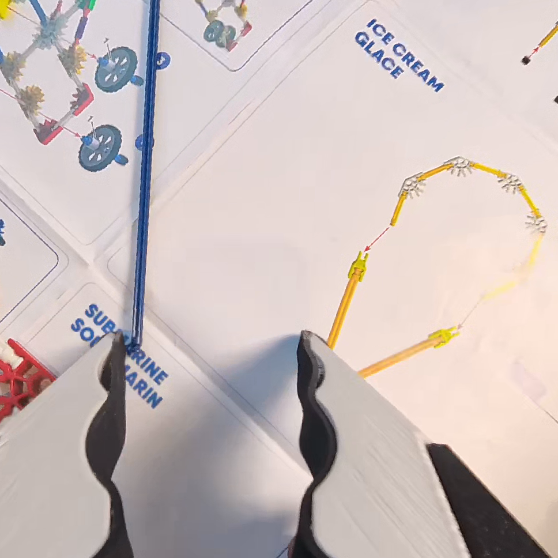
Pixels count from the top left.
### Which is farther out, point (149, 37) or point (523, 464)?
point (149, 37)

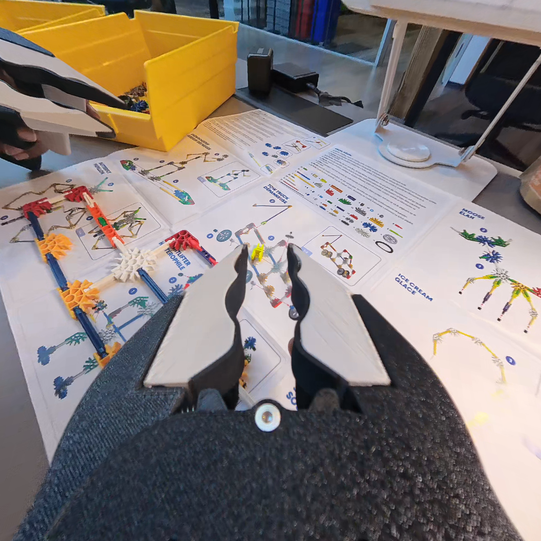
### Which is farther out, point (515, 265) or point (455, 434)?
point (515, 265)

